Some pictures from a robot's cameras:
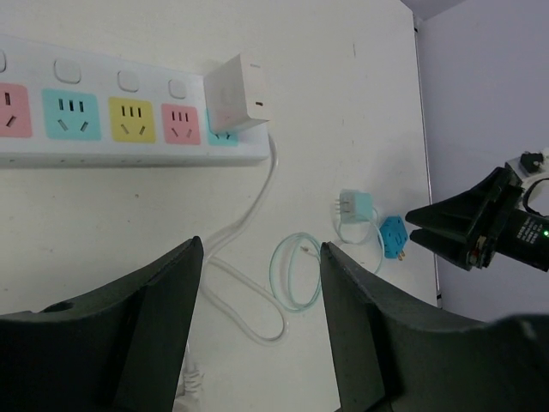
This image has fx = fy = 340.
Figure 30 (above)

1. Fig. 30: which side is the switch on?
Left.
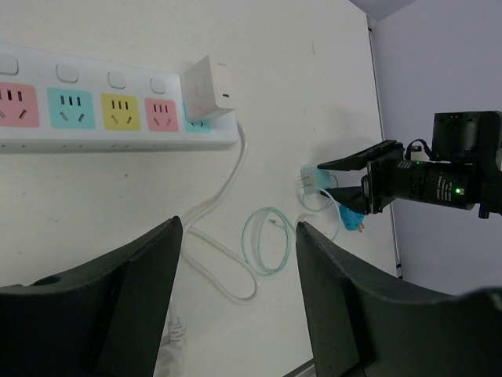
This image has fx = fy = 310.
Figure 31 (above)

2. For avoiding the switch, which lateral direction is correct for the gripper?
Right.
